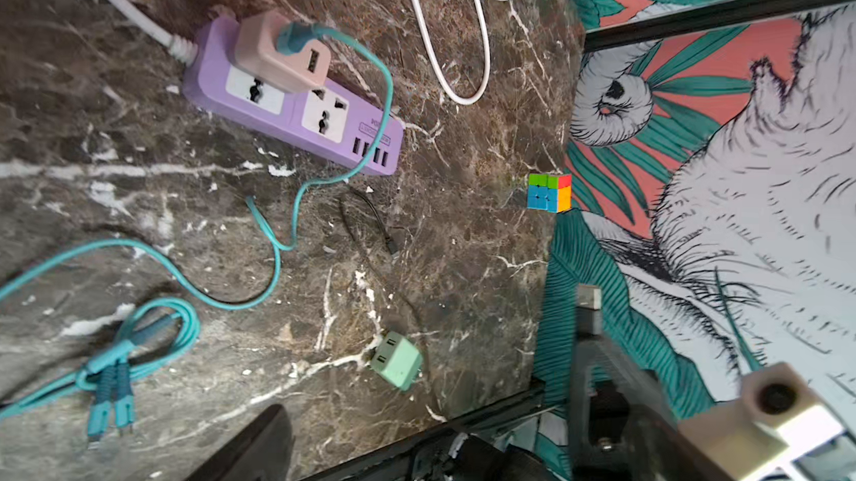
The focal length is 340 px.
Relative to my fingers, the purple power strip located at (339, 117) is on my left.
Aiming the end effector at the purple power strip located at (339, 117) requires, in the camera image, a move up.
Measured against the claw, the green charger block located at (398, 358) lies left.
